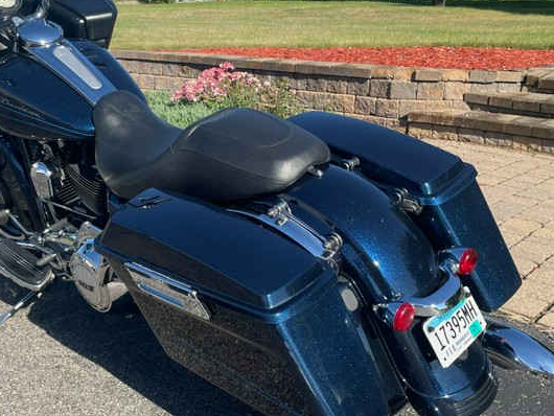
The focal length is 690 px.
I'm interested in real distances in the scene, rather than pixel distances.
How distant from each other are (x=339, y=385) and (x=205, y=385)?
1115 mm

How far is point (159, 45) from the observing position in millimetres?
12788

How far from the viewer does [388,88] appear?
23.6 feet

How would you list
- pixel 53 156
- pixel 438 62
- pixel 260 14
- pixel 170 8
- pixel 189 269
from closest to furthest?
pixel 189 269
pixel 53 156
pixel 438 62
pixel 260 14
pixel 170 8

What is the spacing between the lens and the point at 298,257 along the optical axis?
1942 millimetres

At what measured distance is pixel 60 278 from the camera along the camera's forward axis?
3.83m

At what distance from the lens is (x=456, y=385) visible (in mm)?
2134

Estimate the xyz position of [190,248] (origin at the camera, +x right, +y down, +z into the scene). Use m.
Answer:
(-0.25, 0.12, 2.00)

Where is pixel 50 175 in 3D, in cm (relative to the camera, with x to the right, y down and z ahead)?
(-104, -15, 305)

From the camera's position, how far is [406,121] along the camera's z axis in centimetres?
729

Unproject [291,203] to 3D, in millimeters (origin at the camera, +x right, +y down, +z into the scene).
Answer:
(43, -15, 2247)

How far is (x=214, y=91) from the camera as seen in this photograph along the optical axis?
7601 mm

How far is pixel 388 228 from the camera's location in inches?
87.7

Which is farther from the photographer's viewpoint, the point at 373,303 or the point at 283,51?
the point at 283,51

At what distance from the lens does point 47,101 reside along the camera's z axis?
2883mm

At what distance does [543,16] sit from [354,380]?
898 inches

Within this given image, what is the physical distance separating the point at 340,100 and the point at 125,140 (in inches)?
195

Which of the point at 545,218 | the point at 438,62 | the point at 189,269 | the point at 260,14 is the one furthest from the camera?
the point at 260,14

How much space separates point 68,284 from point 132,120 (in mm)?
1417

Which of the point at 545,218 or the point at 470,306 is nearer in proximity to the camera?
the point at 470,306

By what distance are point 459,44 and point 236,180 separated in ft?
31.0

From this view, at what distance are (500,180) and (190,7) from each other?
35345 millimetres

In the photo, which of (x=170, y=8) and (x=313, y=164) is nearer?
(x=313, y=164)
